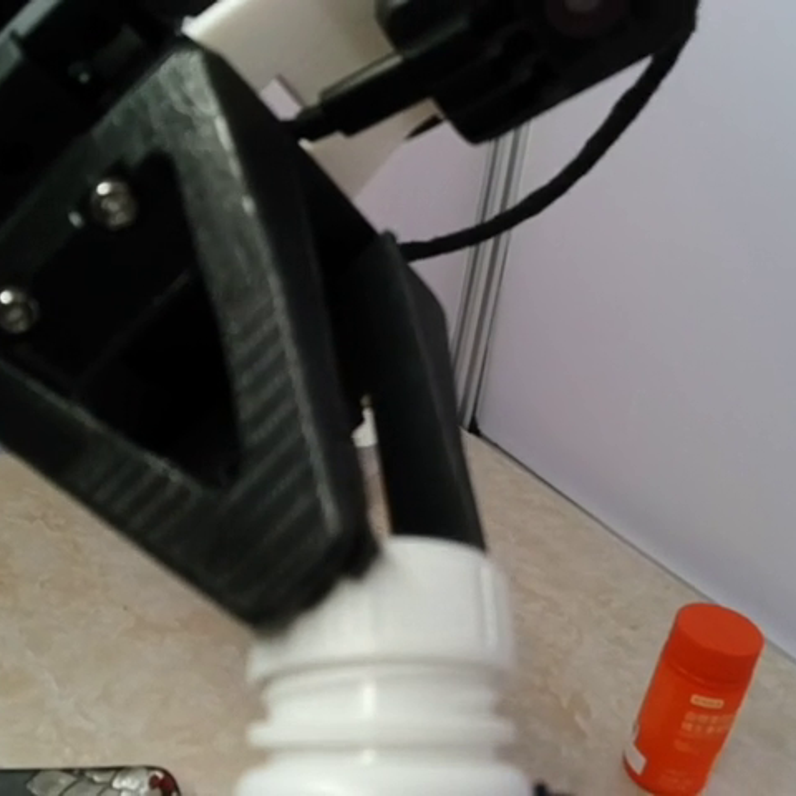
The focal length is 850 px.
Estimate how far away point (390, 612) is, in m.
0.081
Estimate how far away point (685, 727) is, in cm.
43.3
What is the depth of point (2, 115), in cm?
11.6
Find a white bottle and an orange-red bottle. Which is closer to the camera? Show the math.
White bottle: at (382, 687), depth ≈ 7.9 cm
Orange-red bottle: at (713, 647), depth ≈ 41.9 cm
Depths: 7.9 < 41.9
Answer: white bottle
